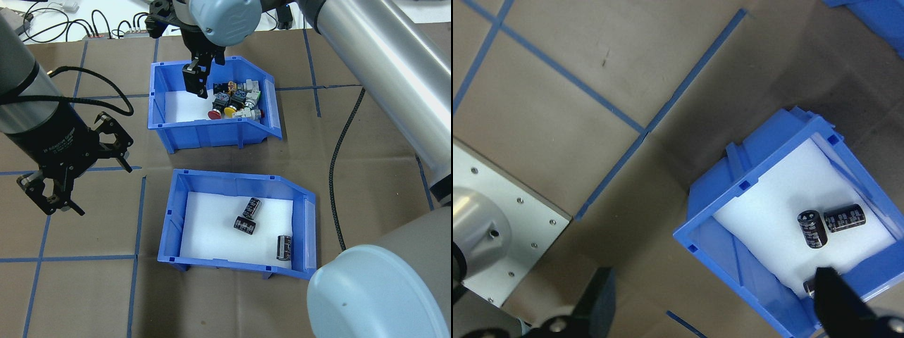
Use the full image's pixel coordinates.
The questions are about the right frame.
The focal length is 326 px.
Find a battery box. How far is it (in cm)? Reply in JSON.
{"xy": [749, 179], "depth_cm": 33.7}
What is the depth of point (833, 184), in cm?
45.3
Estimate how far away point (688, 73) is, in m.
0.436
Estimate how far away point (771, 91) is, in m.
0.439
